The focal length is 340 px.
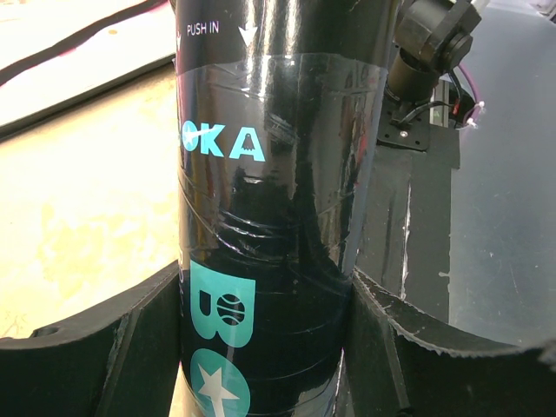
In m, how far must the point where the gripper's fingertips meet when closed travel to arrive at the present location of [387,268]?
0.25

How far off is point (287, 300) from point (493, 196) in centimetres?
41.1

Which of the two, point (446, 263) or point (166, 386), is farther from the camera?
point (446, 263)

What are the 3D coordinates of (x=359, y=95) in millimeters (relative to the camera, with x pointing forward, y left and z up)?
(85, -19, 29)

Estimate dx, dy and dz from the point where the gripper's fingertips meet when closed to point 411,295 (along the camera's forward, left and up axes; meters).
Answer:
(0.202, -0.141, -0.063)

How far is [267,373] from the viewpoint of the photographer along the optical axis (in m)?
0.10

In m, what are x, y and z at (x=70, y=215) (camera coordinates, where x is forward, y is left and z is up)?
(0.373, 0.237, -0.004)

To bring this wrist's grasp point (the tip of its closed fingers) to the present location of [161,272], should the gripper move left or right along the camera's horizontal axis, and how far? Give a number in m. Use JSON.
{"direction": "left", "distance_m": 0.036}

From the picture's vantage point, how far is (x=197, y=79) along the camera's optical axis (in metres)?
0.08

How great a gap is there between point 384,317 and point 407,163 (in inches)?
14.81

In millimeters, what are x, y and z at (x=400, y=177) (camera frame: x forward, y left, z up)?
(416, -143, 41)

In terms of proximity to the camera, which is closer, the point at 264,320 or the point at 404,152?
the point at 264,320

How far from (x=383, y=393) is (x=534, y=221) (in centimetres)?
42.0

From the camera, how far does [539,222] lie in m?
0.40

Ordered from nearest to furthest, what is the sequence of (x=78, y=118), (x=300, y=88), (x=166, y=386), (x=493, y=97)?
(x=300, y=88) → (x=166, y=386) → (x=78, y=118) → (x=493, y=97)

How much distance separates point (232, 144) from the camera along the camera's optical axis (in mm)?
82

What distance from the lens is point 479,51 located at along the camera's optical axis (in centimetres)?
53.1

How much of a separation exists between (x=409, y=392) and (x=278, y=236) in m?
0.04

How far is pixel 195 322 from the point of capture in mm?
101

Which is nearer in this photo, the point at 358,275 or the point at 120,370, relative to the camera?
the point at 120,370

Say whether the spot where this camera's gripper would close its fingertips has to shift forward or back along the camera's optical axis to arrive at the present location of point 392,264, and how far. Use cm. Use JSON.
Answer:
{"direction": "forward", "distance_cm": 21.6}

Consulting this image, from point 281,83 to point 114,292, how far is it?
332mm

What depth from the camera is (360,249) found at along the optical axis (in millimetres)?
373

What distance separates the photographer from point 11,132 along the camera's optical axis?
40.9cm

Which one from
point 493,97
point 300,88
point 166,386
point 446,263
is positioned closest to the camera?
point 300,88

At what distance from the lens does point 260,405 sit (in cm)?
9.9

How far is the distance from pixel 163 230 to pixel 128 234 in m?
0.04
